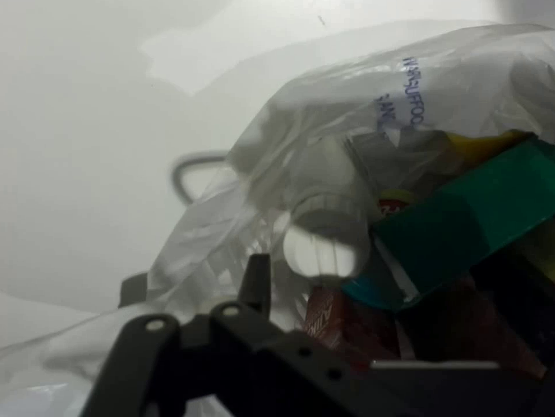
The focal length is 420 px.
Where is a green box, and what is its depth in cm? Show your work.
Location: (489, 214)
Edges: (470, 171), (510, 243)
Apparent size = sqrt((510 - 470)^2 + (243 - 171)^2) = 82 px
True size ≈ 3.5 cm
Distance = focal length * true size / apparent size = 420 * 3.5 / 82 = 17.9 cm
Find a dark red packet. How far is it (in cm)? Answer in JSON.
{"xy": [349, 327], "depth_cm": 22.5}
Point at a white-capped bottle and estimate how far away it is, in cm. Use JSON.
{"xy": [327, 249], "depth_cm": 15.5}
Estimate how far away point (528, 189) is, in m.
0.186
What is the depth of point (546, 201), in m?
0.185
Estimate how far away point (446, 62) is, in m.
0.163
